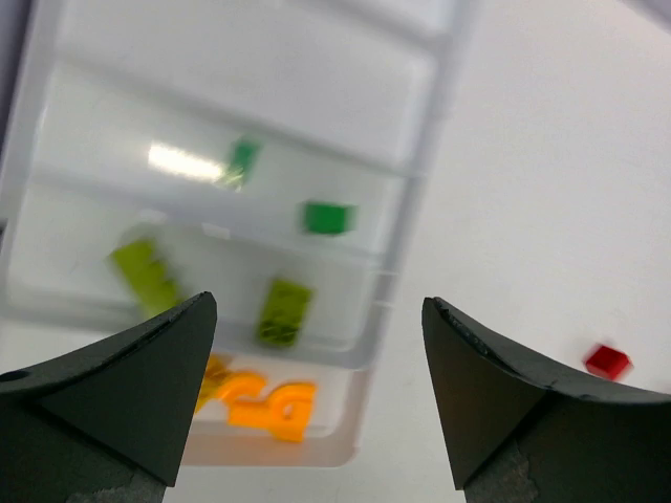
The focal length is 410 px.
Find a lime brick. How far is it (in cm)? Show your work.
Position in the image: (284, 310)
Endpoints: (272, 346), (294, 282)
Span in pixels = sqrt((294 - 272)^2 + (346 - 282)^2) = 68 px
Physical span ≈ 5.1 cm
Distance = focal length * physical span / span in pixels = 410 * 5.1 / 68 = 30.8 cm
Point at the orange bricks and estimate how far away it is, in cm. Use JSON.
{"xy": [267, 402], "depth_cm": 33.1}
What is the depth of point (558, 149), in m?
0.403
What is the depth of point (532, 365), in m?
0.084
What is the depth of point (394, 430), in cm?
38.9
